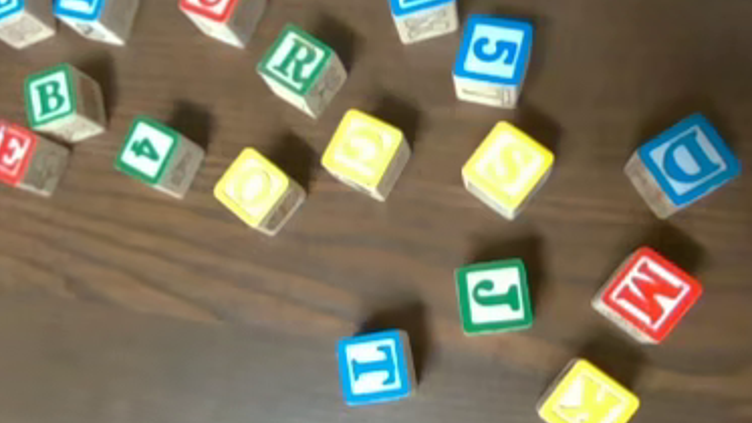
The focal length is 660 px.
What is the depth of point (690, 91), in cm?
30.1
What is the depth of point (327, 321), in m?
0.337
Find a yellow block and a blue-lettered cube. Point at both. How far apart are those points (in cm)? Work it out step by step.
Yellow block: pixel (511, 162), depth ≈ 28.9 cm
Blue-lettered cube: pixel (682, 166), depth ≈ 27.2 cm
Difference in the image plane ≈ 6.7 cm
Depth difference = 28.9 - 27.2 = 1.7 cm
Total distance = √(difference in the image plane² + depth difference²) = √(6.7² + 1.7²) = 6.9 cm
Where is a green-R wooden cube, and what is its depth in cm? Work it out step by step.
Location: (162, 158)
Edge pixels: (125, 139), (193, 173)
Apparent size = √((193 - 125)² + (173 - 139)²) = 76 px
Actual size ≈ 3.9 cm
Depth = focal length · actual size / apparent size = 660 · 3.9 / 76 = 33.9 cm
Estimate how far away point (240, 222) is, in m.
0.352
